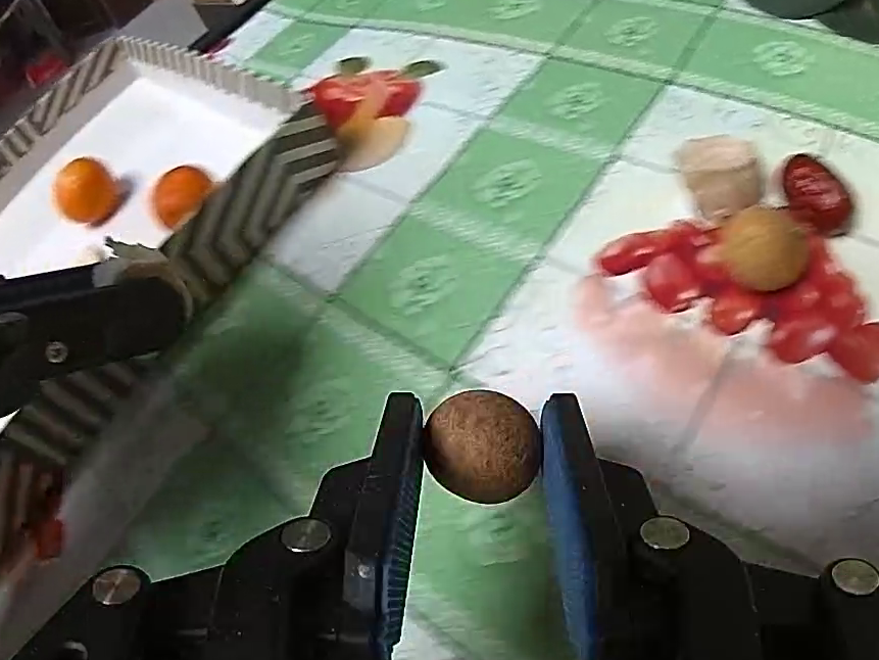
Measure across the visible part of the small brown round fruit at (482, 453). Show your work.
Physical size ≈ 2.2 cm
Edges: (482, 390), (482, 504)
Apparent size = 504 − 390 = 114 px
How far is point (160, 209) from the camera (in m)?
0.243
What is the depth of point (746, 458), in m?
0.140
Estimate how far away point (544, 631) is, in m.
0.128
